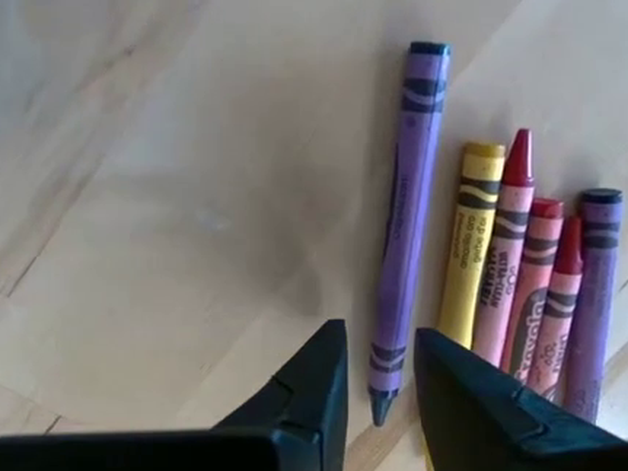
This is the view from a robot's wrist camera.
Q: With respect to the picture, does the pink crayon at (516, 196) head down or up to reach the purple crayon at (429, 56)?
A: Up.
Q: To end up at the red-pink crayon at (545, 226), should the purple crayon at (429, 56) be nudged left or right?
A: Right.
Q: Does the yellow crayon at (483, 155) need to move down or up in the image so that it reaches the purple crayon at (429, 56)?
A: Up.
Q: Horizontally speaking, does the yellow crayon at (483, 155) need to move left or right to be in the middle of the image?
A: Left.
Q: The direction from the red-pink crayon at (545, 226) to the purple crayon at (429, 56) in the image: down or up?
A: Up.
